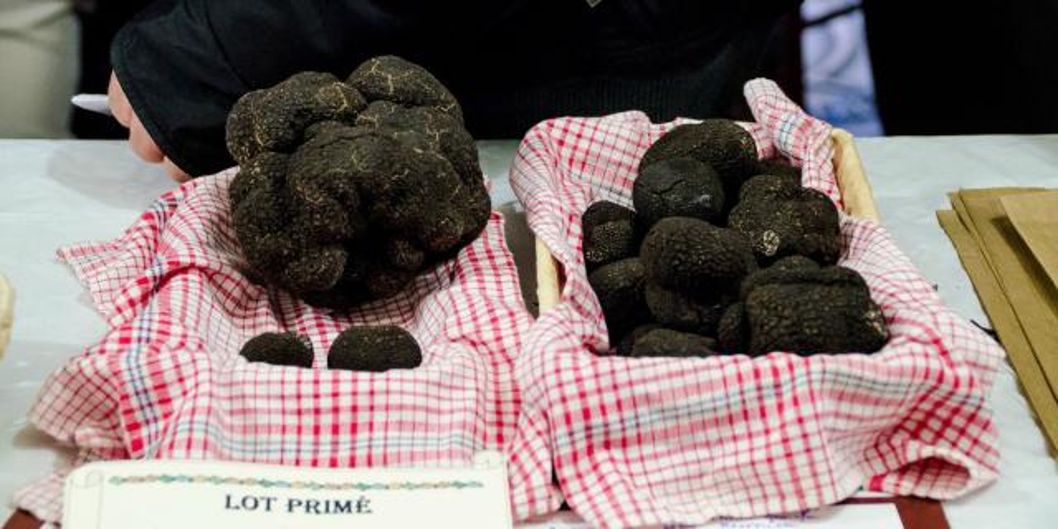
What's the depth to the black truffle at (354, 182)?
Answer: Approximately 0.871 m.
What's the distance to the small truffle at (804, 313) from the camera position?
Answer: Approximately 0.809 m.
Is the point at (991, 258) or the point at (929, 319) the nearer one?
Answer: The point at (929, 319).
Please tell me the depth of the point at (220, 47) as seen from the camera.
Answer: Approximately 0.992 m.
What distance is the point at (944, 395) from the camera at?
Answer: Approximately 0.802 m.
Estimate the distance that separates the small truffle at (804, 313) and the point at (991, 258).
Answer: Approximately 0.248 m.
